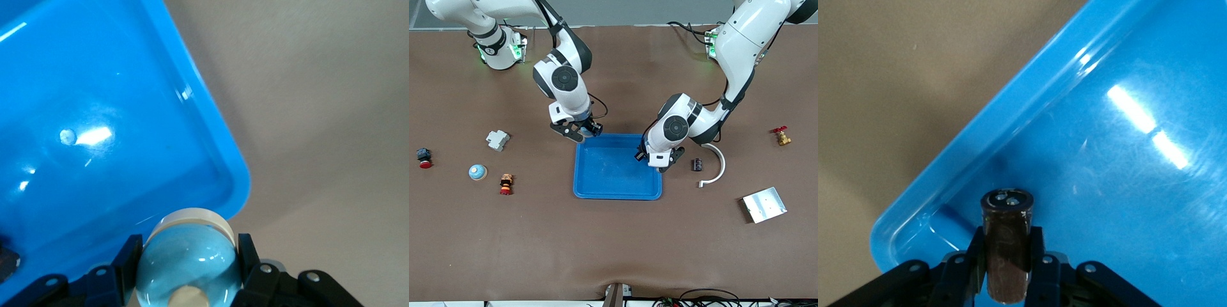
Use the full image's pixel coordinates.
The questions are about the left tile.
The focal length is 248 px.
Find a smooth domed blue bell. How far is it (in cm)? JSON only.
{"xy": [188, 265], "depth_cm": 11.5}
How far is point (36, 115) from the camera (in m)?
0.23
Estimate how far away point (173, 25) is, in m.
0.19
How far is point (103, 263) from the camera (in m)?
0.25
